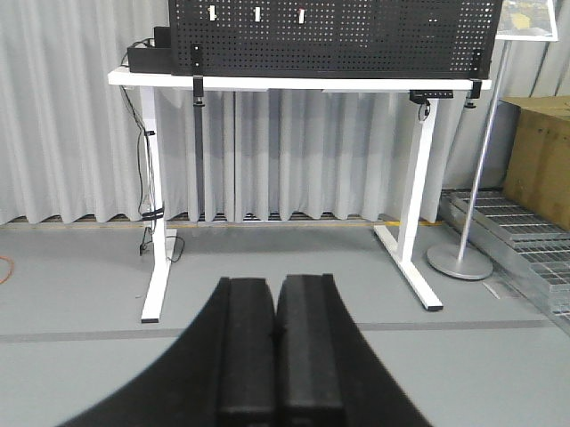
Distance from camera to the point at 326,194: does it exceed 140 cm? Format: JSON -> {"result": true}
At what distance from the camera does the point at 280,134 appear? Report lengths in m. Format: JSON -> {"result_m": 2.113}
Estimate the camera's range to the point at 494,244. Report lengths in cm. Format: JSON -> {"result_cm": 194.9}
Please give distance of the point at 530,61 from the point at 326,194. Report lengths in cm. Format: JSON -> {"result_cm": 122.5}
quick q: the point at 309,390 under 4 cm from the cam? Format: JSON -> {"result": false}
